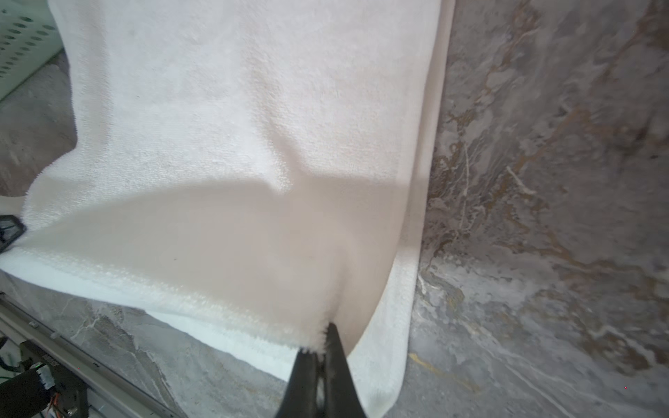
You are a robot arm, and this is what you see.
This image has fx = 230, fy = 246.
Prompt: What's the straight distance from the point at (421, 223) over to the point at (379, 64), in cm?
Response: My estimate is 8.6 centimetres.

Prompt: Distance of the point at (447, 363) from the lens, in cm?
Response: Maybe 13.9 centimetres.

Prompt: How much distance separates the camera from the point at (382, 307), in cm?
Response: Its depth is about 15.0 centimetres.

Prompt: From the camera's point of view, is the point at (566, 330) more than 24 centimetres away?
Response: no

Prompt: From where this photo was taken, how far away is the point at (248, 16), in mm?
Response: 145 millimetres or so.

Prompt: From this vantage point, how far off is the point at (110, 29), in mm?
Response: Somewhere near 202 millimetres.

